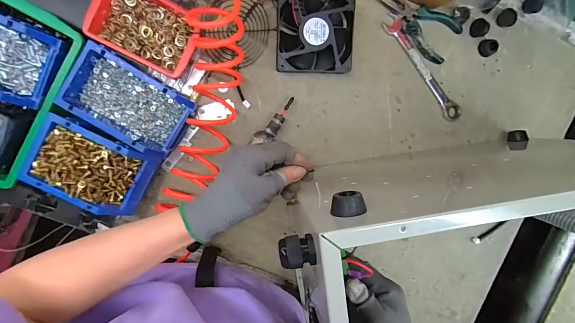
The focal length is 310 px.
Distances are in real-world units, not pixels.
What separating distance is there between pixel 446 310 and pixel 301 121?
462mm

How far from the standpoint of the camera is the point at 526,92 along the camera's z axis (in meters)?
0.590

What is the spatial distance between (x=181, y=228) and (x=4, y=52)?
1.137 feet

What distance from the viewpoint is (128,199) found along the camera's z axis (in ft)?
1.592

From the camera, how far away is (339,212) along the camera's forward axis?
0.893ft

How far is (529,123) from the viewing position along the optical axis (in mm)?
586

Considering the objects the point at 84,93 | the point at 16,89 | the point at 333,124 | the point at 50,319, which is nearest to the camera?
the point at 50,319

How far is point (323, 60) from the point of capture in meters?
0.519

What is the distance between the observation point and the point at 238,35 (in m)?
0.427

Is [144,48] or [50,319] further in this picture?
[144,48]

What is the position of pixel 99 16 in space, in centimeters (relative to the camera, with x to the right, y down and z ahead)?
(-27.4, -21.1, 45.6)

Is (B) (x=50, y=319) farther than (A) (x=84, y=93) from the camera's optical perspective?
No

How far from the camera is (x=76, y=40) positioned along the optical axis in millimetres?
428

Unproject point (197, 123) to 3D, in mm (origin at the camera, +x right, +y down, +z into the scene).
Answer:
(-142, -60, 496)

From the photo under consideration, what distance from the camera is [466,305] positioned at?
2.011ft

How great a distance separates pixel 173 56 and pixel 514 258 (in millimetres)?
813

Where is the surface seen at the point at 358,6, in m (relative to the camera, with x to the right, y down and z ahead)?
(0.120, -0.264, 0.532)

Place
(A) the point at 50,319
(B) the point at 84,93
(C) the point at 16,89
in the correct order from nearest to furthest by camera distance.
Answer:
(A) the point at 50,319, (C) the point at 16,89, (B) the point at 84,93

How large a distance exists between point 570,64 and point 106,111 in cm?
81.7

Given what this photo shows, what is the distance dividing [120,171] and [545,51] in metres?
0.765

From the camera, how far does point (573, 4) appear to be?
1.580 ft

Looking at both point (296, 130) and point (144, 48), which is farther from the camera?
point (296, 130)

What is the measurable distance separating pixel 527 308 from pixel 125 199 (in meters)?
0.819
